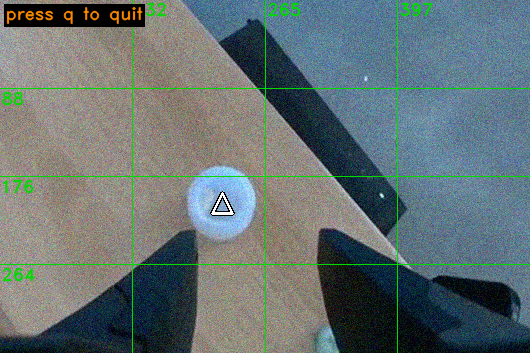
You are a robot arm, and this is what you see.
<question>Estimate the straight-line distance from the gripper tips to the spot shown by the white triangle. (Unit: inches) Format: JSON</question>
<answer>{"estimate_in": 3.4}</answer>
